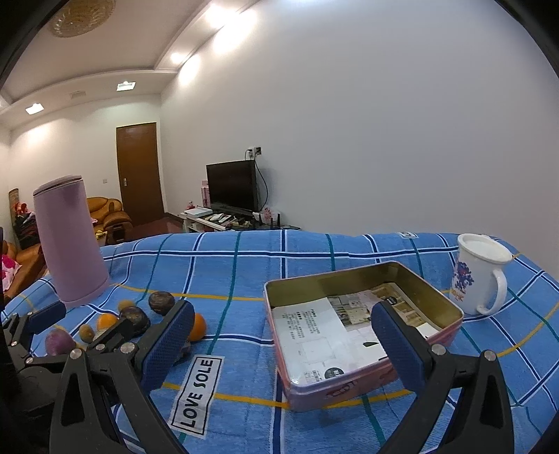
The point at column 240, row 363 appears at a camera distance of 0.19 meters.
The depth of the open pink tin @ column 349, row 388 is 0.14 meters.
Looking through the camera, the point at column 417, row 122 is about 0.87 meters away.
Measured in 3D, the distance from the point at column 176, row 172 to the point at column 174, row 145 is 0.48 meters.
